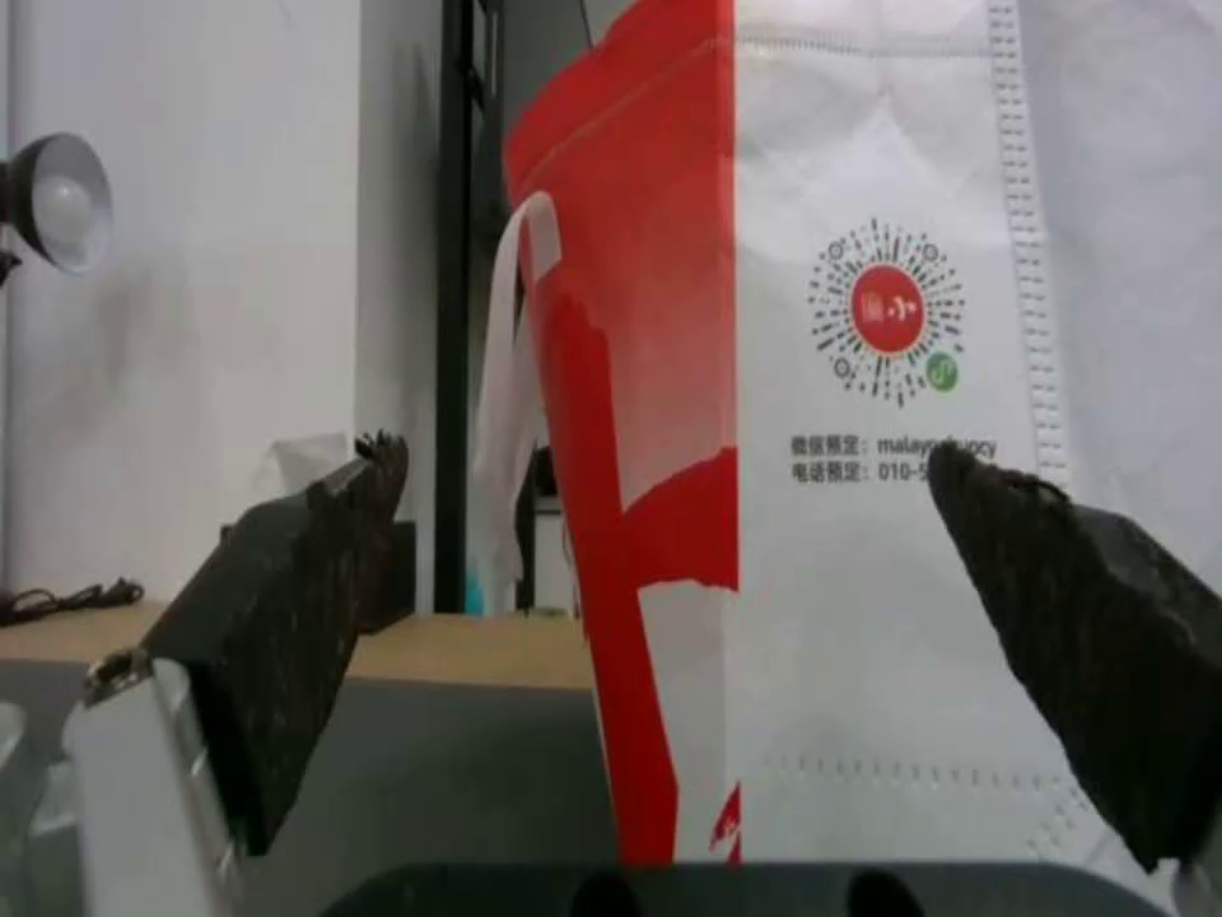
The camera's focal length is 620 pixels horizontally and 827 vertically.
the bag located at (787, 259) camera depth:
19.1 cm.
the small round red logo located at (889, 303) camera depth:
18.5 cm.
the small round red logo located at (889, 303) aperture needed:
2.1 cm.
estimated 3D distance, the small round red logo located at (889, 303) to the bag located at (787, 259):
3.2 cm.
